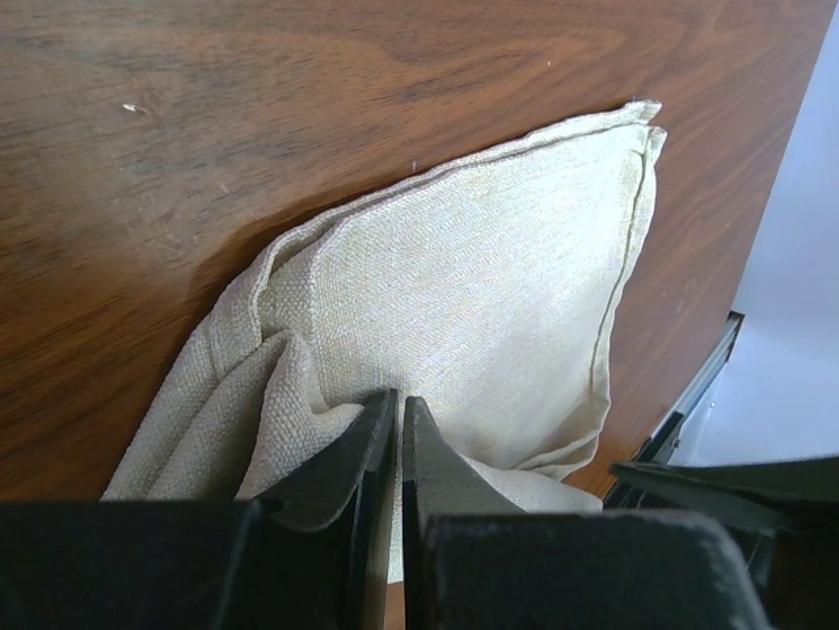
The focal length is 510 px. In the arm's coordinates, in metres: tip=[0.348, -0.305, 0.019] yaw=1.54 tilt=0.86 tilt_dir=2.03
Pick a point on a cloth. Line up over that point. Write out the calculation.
Cloth: pixel (462, 288)
Spot straight below the gripper: (382, 392)
Error right in the image ~ 0.032 m
Error up in the image ~ 0.025 m
Image right, in the arm's axes = (cos(yaw), sin(yaw)) = (cos(1.54), sin(1.54)) = (0.031, 1.000)
Image up, in the arm's axes = (-sin(yaw), cos(yaw)) = (-1.000, 0.031)
Move = error right * image right + error up * image up = 0.032 * (0.031, 1.000) + 0.025 * (-1.000, 0.031) = (-0.024, 0.033) m
Goal = tip + move = (0.348, -0.305) + (-0.024, 0.033) = (0.324, -0.272) m
Length of the move = sqrt((-0.024)**2 + 0.033**2) = 0.041 m
Lined up before moving (within 0.02 m)? 0.041 >= 0.02, so no
